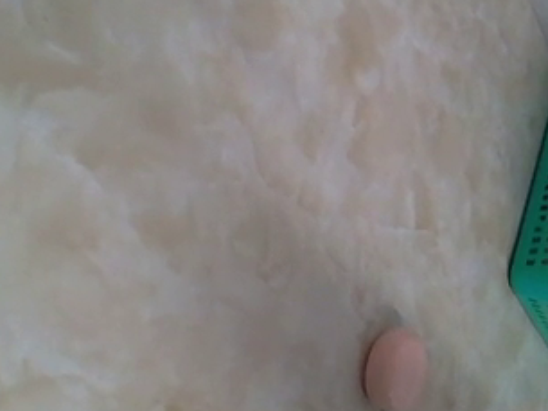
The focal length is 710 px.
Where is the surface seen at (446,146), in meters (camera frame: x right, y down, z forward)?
(0.119, -0.041, 0.479)

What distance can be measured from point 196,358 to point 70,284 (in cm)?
7.2

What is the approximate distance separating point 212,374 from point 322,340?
82 mm

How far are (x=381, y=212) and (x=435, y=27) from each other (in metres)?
0.137

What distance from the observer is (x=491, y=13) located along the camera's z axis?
532 mm

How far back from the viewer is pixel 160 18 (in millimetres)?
284

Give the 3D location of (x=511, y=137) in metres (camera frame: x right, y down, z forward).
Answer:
(0.195, -0.056, 0.569)

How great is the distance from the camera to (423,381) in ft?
1.383

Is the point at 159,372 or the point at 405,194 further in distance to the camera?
the point at 405,194

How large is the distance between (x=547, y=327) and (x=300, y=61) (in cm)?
37.8

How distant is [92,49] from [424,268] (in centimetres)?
27.7

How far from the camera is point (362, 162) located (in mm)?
398

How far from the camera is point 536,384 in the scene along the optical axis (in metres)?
0.634

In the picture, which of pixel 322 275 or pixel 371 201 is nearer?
pixel 322 275

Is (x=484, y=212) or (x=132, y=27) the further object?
(x=484, y=212)

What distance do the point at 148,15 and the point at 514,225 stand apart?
40.4cm

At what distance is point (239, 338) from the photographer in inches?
12.81

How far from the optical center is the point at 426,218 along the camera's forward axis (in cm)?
46.1

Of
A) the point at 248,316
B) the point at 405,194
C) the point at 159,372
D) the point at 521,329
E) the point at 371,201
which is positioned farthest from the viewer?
the point at 521,329

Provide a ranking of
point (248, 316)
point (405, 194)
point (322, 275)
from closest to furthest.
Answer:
point (248, 316), point (322, 275), point (405, 194)

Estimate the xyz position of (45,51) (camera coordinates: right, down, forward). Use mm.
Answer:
(-77, -53, 247)

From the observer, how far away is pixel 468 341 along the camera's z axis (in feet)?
1.698

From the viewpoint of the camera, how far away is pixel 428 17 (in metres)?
0.454
